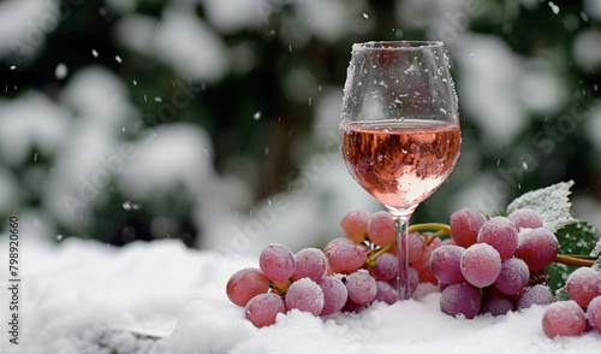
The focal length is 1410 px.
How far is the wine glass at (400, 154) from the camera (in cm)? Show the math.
Edges: (400, 40), (400, 299)
Physical size ≈ 17.9 cm
Apparent size = 299 - 40 = 259 px
Depth = focal length * physical size / apparent size = 1410 * 17.9 / 259 = 97.4 cm
